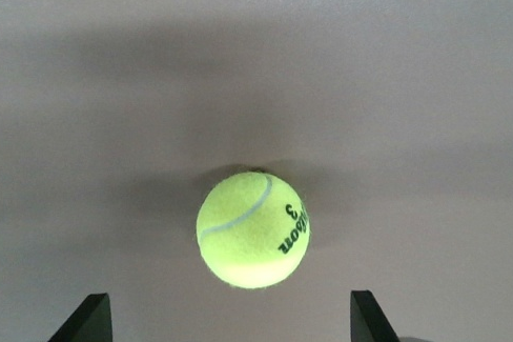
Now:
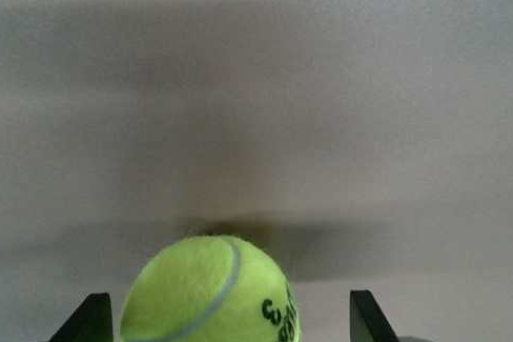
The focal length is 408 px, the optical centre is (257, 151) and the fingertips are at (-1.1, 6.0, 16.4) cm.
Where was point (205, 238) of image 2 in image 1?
[248, 172]
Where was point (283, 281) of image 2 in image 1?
[298, 197]
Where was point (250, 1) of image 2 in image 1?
[279, 21]
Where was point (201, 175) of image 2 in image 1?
[243, 135]
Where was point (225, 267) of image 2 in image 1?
[262, 186]
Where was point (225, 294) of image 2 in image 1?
[263, 199]
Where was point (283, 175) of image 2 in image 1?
[300, 134]
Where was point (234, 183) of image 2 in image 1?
[266, 140]
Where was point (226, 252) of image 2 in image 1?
[262, 178]
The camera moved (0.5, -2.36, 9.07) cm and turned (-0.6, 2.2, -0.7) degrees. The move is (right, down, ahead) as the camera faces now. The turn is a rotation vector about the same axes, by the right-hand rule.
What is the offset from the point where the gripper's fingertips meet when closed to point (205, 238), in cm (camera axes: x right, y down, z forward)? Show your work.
Same point in image 1: (248, 172)
Lens distortion: small
Without the rotation = (248, 172) rotated by (0.6, -2.2, 0.7) degrees = (232, 168)
Shift in y = 168 − 238 = -70 px
Pixels from centre = 168 − 151 = 17 px
Depth = (focal length × move down − pixels from centre × move ahead) / shift = (408 × (-2.36) − 17 × 9.07) / (-70) = (-962.88 − 154.19) / (-70) = -1117.07 / (-70) = 16.0 cm
Right of the camera = (x − centre x) × depth / focal length = (205 − 257) × 16.0 / 408 = -2.0 cm
Down from the camera = (y − centre y) × depth / focal length = (238 − 151) × 16.0 / 408 = 3.4 cm
Offset = (right, down, depth) − fingertips = (-2.0, 3.4, 16.0) − (-1.1, 6.0, 16.4) = (-0.9, -2.6, -0.4) cm
Between the fingers? no
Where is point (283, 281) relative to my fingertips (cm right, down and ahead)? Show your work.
Same point in image 1: (298, 197)
Lens distortion: small
Without the rotation = (298, 197) rotated by (0.6, -2.2, 0.7) degrees = (282, 193)
Shift in y = 193 − 281 = -88 px
Pixels from centre = 193 − 151 = 42 px
Depth = (focal length × move down − pixels from centre × move ahead) / shift = (408 × (-2.36) − 42 × 9.07) / (-88) = (-962.88 − 380.94) / (-88) = -1343.82 / (-88) = 15.3 cm
Right of the camera = (x − centre x) × depth / focal length = (283 − 257) × 15.3 / 408 = 1.0 cm
Down from the camera = (y − centre y) × depth / focal length = (281 − 151) × 15.3 / 408 = 4.9 cm
Offset = (right, down, depth) − fingertips = (1.0, 4.9, 15.3) − (-1.1, 6.0, 16.4) = (2.1, -1.1, -1.1) cm
Between the fingers? maybe
